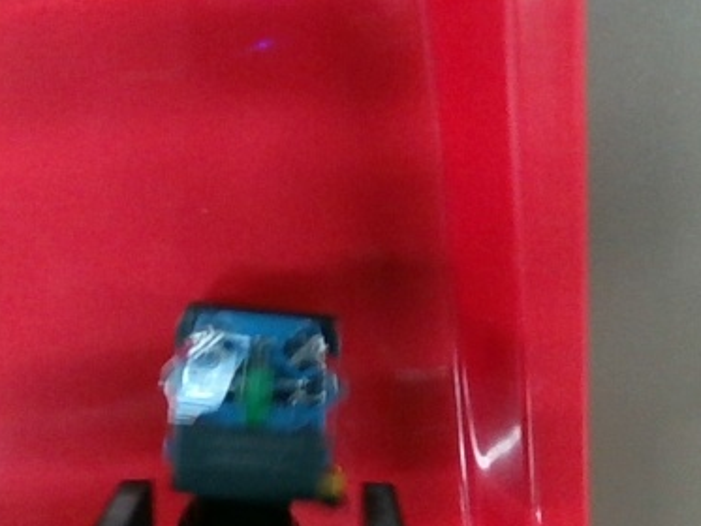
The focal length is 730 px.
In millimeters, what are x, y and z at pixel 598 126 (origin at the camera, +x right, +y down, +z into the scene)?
(57, -31, 170)

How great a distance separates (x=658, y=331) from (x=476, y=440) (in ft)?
0.181

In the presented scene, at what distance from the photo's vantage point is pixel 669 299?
0.626ft

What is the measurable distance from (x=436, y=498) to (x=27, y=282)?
0.410 feet

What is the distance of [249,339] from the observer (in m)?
0.166

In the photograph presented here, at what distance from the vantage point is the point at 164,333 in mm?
180

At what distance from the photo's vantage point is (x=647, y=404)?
20.3 centimetres

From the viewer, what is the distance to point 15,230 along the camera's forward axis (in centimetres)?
16.5

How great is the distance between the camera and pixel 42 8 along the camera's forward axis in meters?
0.146

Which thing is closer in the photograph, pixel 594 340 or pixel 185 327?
pixel 185 327

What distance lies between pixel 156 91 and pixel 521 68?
7.6 centimetres

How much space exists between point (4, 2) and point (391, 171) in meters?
0.090

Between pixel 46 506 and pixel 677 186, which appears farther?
pixel 46 506

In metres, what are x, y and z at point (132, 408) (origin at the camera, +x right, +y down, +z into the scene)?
(-0.057, 0.038, 0.188)

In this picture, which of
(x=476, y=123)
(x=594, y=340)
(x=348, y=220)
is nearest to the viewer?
(x=476, y=123)

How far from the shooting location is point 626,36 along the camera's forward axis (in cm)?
16.2

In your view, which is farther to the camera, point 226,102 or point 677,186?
point 677,186

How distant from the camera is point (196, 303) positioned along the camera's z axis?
17.6 cm

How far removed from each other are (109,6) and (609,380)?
0.155 meters

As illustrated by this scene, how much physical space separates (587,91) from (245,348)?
0.097 meters

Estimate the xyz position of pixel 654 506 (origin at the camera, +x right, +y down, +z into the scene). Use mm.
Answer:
(88, 71, 218)

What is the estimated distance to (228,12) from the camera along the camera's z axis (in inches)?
5.91

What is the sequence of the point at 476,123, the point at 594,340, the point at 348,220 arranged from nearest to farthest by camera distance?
the point at 476,123
the point at 348,220
the point at 594,340
